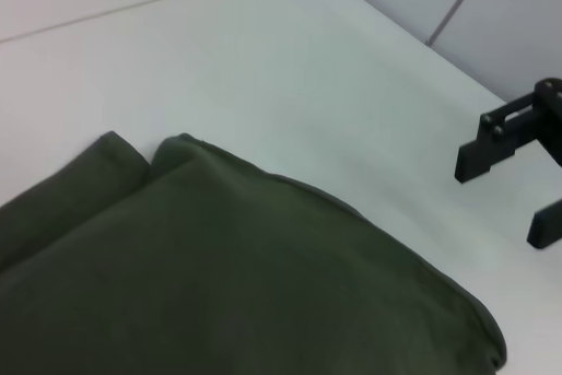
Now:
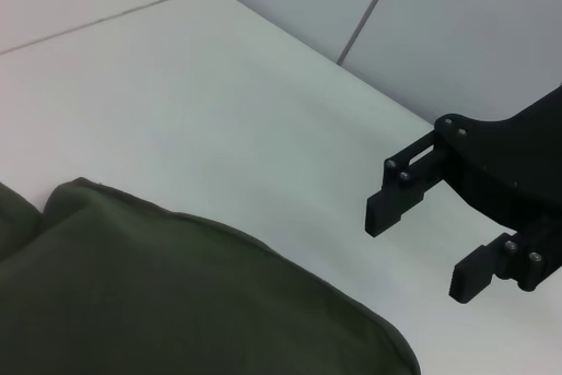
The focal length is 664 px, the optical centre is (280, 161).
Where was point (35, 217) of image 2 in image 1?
[144, 166]
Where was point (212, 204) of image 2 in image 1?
[303, 171]
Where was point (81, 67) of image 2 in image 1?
[184, 29]
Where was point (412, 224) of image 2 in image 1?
[497, 210]
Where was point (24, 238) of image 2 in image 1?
[133, 185]
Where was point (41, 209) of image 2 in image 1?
[148, 159]
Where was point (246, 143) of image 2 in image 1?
[336, 116]
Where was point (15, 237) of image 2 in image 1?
[125, 183]
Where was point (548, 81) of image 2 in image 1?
out of view
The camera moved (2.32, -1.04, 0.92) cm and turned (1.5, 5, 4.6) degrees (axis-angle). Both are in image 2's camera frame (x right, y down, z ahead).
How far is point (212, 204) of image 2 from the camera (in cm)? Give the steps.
Match in image 1: (303, 171)
Lens distortion: small
Without the rotation = (303, 171) rotated by (-1.5, -5, -4.6) degrees = (246, 189)
Parallax in x = 246 - 212 = 34 px
Pixels from centre = 246 - 280 = -34 px
Depth = (focal length × move right - pixels from centre × move ahead) / parallax = (664 × 2.32 - (-34) × 0.92) / 34 = (1540.48 - (-31.28)) / 34 = 1571.76 / 34 = 46.2 cm
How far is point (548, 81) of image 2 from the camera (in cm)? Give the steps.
Match in image 1: out of view, so can't triangulate
Depth by eye ≈ 69.5 cm
